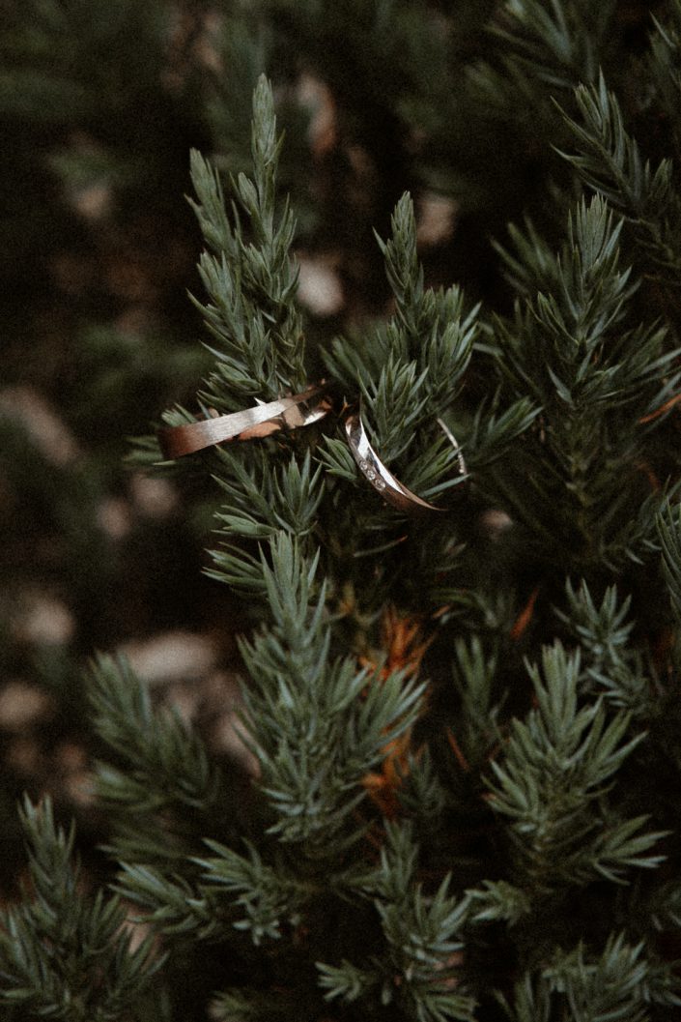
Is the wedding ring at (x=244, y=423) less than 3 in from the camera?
no
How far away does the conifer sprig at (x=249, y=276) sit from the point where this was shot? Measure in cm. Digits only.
15.8
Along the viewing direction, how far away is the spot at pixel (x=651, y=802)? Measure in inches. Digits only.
7.1
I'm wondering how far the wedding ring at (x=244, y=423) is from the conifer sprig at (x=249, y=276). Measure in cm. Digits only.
1.8
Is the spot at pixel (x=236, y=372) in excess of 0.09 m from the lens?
yes
